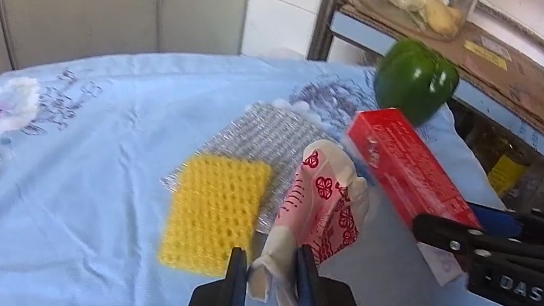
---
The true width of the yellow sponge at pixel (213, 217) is 5.5cm.
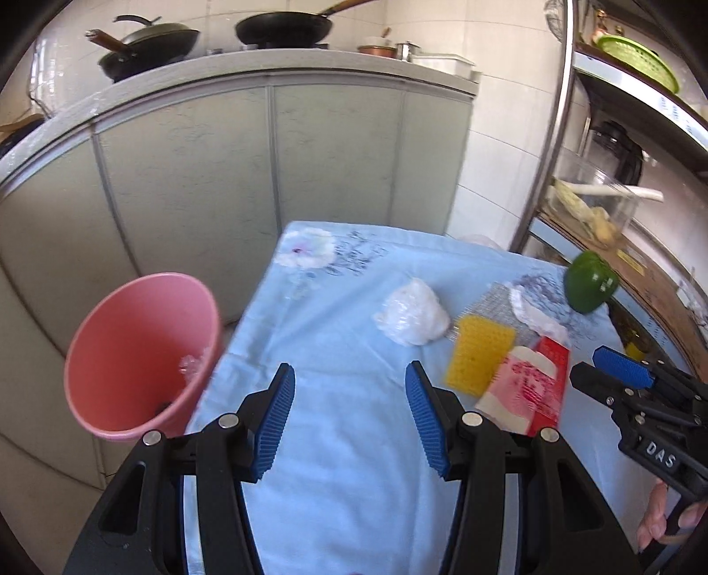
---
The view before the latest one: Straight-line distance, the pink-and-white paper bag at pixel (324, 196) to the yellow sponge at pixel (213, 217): 7.7cm.
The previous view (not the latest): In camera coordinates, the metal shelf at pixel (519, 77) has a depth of 45.1cm.
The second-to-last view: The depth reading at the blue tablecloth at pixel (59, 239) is 18.5cm.
